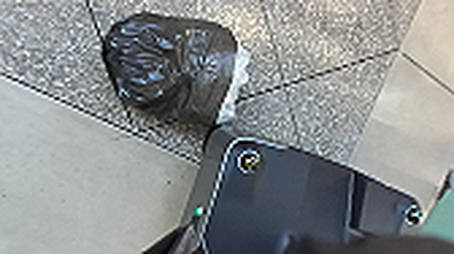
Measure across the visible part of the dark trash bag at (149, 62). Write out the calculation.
Physical span: about 34.6 cm
Edges: (104, 53), (232, 79)
Span in pixels = sqrt((232 - 104)^2 + (79 - 53)^2) = 131 px
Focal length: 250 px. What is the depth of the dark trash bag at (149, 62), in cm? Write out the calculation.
Depth = focal length * physical span / span in pixels = 250 * 34.6 / 131 = 66.0 cm
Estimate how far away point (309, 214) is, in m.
0.657
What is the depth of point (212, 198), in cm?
56.1
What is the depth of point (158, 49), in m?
0.622
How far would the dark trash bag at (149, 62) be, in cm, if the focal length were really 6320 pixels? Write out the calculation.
Depth = focal length * physical span / span in pixels = 6320 * 34.6 / 131 = 1669.3 cm
